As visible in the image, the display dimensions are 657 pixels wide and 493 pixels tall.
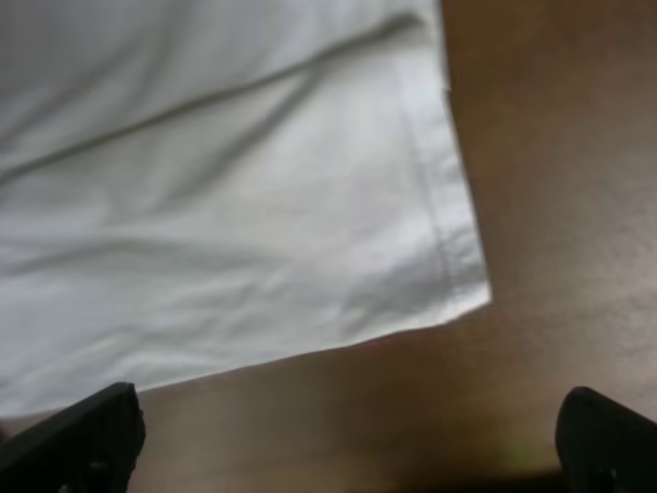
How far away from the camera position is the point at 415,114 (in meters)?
0.219

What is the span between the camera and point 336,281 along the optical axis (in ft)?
0.853

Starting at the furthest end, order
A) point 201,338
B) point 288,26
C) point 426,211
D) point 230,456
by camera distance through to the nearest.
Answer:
point 230,456 → point 201,338 → point 426,211 → point 288,26

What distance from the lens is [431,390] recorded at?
27.7cm

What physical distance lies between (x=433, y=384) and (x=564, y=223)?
124 millimetres

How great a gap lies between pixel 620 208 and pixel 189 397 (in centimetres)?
29.1

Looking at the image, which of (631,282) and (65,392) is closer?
(631,282)

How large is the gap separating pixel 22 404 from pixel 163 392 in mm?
119

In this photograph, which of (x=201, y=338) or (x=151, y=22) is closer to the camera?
(x=151, y=22)

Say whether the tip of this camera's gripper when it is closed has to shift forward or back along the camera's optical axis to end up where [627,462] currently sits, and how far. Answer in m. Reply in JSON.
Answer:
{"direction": "back", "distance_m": 0.024}

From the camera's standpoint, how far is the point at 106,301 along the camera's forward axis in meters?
0.294

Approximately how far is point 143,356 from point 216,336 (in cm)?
5.9

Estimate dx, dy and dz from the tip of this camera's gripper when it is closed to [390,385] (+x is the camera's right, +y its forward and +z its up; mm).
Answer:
(36, 185, -54)

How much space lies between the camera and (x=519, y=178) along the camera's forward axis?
0.725ft

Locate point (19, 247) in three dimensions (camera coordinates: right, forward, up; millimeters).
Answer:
(-196, 290, 0)

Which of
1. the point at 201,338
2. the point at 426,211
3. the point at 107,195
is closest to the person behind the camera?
the point at 426,211

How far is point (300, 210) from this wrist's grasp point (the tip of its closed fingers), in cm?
16.4

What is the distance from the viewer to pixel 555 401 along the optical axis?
0.866 feet

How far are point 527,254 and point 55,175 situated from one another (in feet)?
0.898

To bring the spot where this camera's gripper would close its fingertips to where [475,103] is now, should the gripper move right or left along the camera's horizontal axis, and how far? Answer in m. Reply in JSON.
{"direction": "right", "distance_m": 0.067}

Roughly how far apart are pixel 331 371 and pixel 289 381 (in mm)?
30

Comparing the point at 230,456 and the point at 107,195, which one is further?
the point at 230,456

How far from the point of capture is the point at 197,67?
0.754 ft

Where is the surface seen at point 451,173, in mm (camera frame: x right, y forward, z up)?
(63, 226, 38)

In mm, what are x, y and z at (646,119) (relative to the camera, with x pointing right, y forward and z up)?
(151, 201, 60)

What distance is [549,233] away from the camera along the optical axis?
22.8 cm

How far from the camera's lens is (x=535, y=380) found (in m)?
0.261
